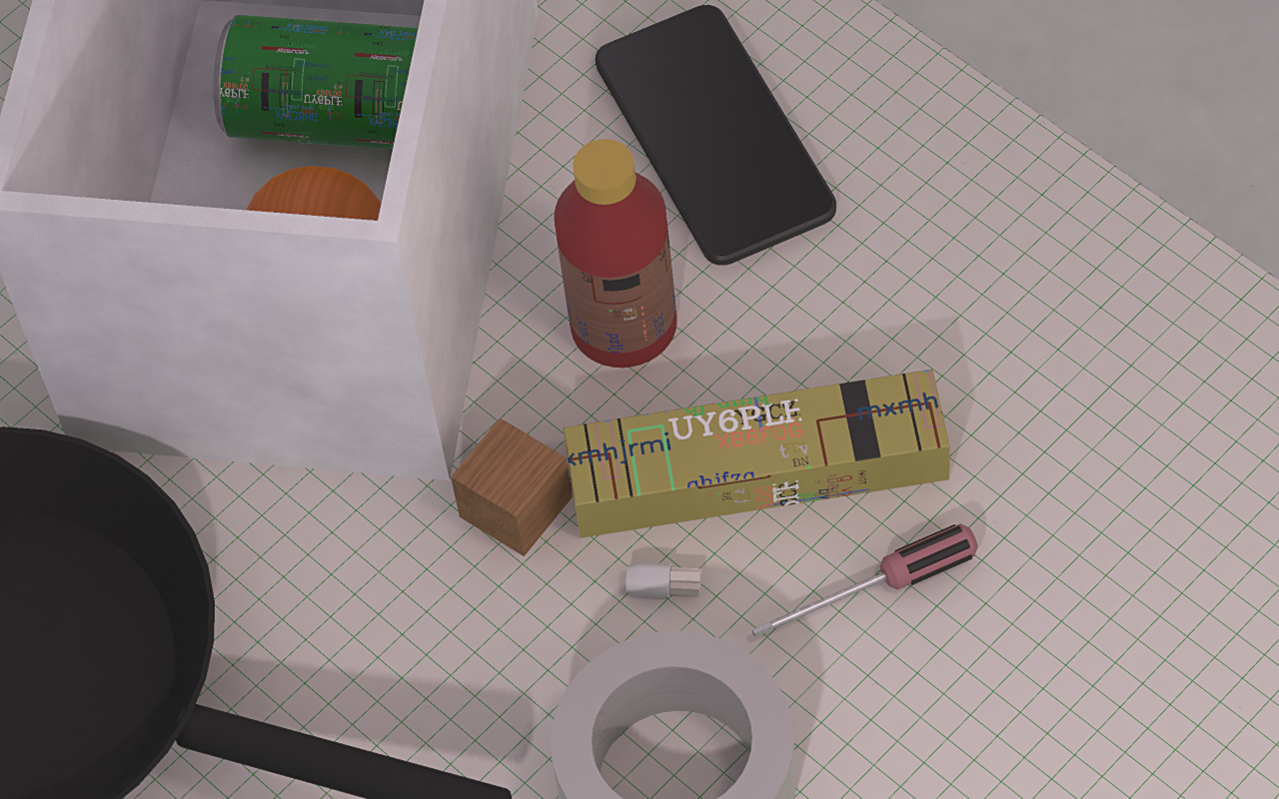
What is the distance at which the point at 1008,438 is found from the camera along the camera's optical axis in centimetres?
179.3

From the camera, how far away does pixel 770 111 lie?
1.898 meters

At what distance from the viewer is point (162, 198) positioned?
1.901m

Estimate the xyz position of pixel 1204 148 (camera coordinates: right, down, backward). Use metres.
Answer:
(0.453, -0.201, -2.831)

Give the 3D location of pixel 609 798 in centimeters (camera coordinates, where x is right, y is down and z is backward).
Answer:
(-1.4, 18.7, -165.2)

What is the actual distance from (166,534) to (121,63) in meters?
0.251

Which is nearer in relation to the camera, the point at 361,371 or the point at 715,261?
the point at 361,371

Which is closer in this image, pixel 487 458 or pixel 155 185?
pixel 487 458

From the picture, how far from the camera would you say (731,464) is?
5.760ft

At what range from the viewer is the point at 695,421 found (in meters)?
1.770

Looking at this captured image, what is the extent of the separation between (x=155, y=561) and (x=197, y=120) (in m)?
0.280

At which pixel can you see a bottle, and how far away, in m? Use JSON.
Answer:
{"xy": [616, 259], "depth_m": 1.744}

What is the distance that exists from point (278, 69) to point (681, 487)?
0.323 m

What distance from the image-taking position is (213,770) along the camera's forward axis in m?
1.726

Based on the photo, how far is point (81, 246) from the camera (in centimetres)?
165.5

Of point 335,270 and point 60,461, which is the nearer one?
point 335,270

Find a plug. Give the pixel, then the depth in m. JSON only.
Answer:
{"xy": [661, 580], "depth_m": 1.749}

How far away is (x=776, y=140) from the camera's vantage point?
188.8 cm

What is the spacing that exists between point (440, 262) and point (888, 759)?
1.067ft
